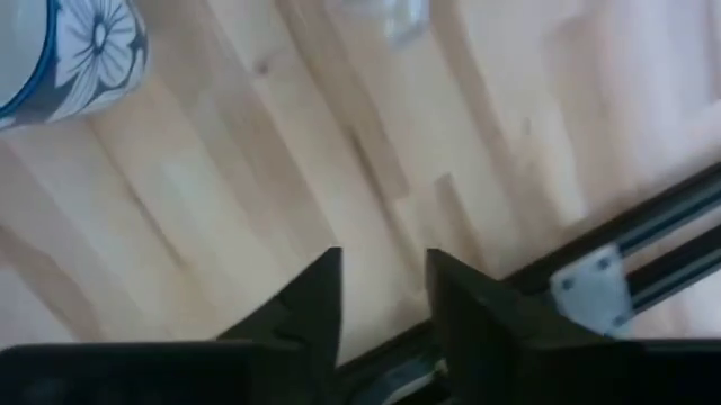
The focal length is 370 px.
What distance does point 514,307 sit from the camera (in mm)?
70

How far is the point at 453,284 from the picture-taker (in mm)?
87

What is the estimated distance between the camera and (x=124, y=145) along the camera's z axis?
0.693ft

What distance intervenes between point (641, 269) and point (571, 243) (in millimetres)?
66

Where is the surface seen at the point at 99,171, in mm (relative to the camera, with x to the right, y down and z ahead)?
(-152, -18, 212)

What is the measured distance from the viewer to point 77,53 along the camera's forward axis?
11.8cm

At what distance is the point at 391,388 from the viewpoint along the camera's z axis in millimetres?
268

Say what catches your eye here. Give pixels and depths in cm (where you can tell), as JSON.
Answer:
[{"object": "patterned mug", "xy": [68, 51], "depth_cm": 11.3}, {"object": "glass", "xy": [407, 12]}]

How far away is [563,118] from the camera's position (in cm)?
25.9

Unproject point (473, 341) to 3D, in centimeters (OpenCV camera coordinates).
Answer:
(2.4, 3.0, 7.7)

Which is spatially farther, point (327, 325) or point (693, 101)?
point (693, 101)

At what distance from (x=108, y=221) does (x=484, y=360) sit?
232 millimetres

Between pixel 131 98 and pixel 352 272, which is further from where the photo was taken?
pixel 352 272

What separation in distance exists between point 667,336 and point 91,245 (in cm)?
46.1

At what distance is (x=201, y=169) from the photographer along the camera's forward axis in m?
0.223

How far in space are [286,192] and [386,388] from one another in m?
0.162

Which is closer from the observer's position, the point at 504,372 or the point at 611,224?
the point at 504,372

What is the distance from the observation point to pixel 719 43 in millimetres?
270
